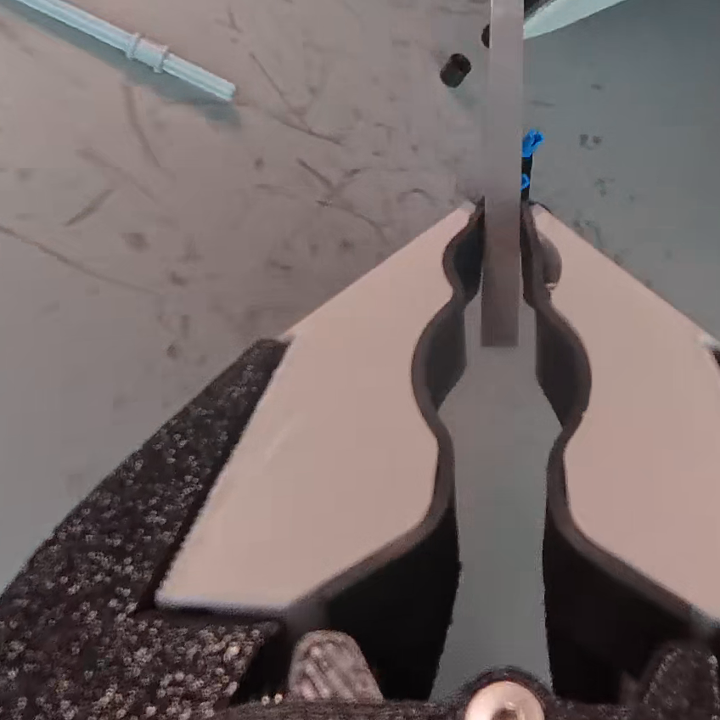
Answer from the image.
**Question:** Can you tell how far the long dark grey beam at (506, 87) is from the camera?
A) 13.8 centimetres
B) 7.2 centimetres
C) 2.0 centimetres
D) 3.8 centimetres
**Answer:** A

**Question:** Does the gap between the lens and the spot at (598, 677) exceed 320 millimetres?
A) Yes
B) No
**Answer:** B

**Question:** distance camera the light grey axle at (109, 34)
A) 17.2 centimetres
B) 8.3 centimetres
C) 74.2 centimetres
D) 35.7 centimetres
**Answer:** A

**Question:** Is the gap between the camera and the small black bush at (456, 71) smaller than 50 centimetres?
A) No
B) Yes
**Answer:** B

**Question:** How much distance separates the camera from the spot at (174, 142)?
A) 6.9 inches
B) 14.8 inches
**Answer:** A

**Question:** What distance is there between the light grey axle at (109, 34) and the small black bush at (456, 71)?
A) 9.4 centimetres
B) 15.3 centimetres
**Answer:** A

